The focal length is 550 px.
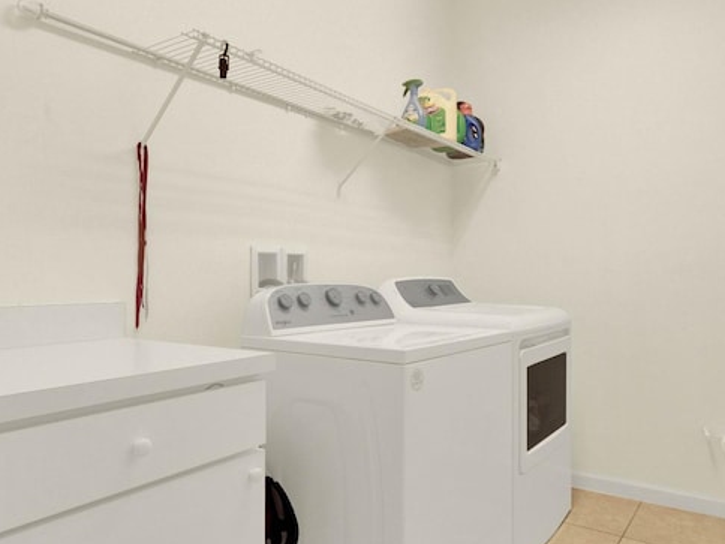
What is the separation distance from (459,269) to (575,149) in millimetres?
797

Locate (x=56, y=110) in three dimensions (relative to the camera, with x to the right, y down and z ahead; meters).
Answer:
(-0.68, -0.36, 1.29)

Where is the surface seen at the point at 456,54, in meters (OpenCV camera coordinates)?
(0.49, -1.12, 2.83)

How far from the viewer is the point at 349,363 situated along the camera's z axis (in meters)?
1.31

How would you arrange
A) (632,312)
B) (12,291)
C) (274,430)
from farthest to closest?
(632,312), (274,430), (12,291)

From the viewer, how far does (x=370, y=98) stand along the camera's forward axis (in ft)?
7.37

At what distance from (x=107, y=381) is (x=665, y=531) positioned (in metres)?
2.04

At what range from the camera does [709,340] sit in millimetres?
2078

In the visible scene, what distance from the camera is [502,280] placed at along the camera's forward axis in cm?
261

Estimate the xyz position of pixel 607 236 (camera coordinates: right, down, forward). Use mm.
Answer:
(1067, -156, 2313)

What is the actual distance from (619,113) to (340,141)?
1.22 metres

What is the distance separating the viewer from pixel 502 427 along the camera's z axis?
61.2 inches

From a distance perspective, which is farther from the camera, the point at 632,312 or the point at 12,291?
the point at 632,312

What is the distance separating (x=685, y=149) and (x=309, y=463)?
6.24ft

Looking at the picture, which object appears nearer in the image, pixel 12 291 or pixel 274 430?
pixel 12 291

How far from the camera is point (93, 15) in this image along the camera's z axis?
4.46ft

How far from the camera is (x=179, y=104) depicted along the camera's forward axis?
1.53 metres

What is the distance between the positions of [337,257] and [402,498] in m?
1.04

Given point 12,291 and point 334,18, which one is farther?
point 334,18

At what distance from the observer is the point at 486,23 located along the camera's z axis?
2.72 meters

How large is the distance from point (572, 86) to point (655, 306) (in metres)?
1.04

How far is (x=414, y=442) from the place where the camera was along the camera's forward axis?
4.05ft

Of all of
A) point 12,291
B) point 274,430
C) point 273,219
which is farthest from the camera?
point 273,219
